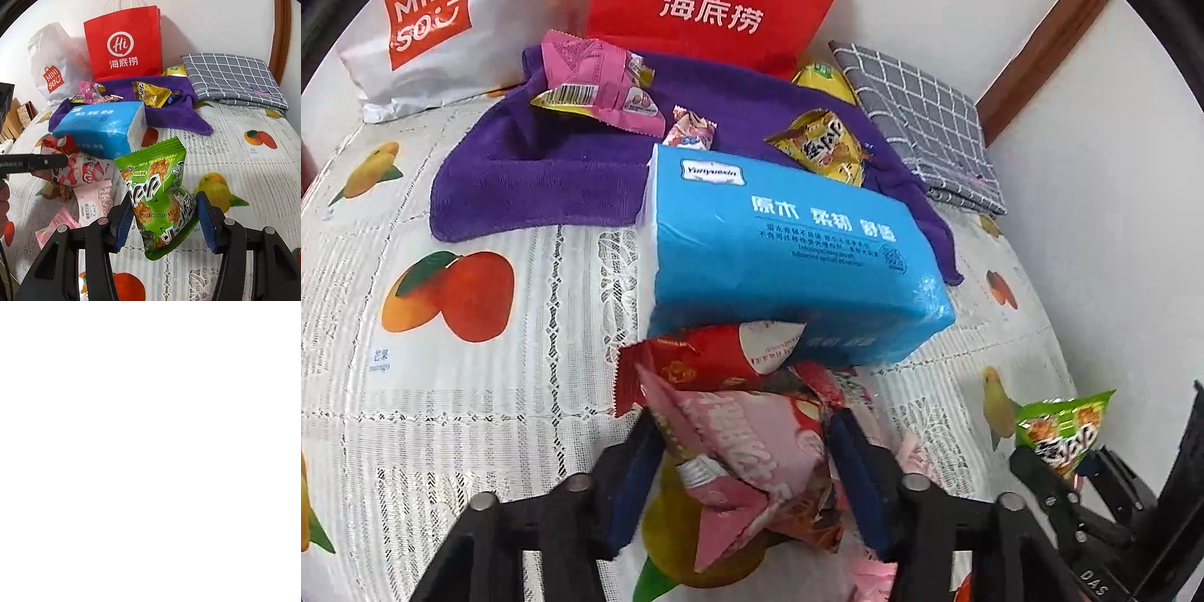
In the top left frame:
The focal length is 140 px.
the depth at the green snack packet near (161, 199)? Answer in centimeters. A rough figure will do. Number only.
8
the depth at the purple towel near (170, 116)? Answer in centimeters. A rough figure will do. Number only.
25
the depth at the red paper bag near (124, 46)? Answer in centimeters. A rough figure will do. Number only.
34
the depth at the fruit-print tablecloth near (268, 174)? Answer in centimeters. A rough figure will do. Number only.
17
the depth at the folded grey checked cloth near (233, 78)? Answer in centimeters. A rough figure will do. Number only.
35
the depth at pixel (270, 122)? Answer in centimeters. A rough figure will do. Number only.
26
